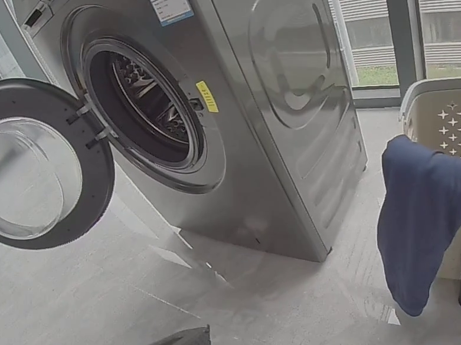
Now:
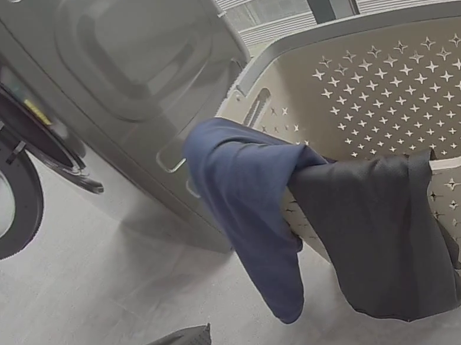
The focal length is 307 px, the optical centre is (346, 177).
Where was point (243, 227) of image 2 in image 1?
[436, 221]
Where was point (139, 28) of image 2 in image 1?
[299, 46]
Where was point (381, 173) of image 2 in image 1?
out of view
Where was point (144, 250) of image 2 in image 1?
[212, 258]
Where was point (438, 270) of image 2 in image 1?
out of view
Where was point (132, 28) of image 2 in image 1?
[295, 45]
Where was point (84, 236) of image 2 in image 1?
[127, 239]
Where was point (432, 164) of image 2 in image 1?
out of view
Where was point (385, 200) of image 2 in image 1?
out of view
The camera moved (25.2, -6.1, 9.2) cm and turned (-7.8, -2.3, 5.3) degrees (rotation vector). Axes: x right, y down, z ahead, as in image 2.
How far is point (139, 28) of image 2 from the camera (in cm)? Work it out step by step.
Match in image 1: (299, 46)
Lens distortion: too large to triangulate
Estimated depth ≈ 41.7 cm
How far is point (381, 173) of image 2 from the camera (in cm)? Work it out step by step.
Match in image 1: out of view, so can't triangulate
Estimated depth ≈ 26.3 cm
